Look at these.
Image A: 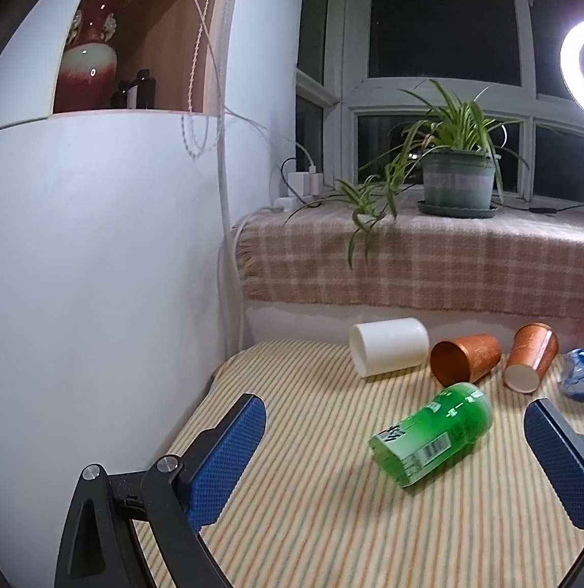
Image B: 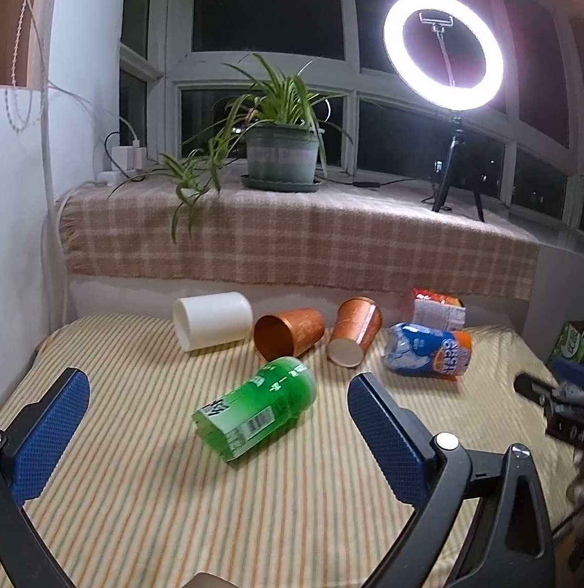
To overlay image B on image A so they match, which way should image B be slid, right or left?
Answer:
right
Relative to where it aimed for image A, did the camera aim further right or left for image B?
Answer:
right
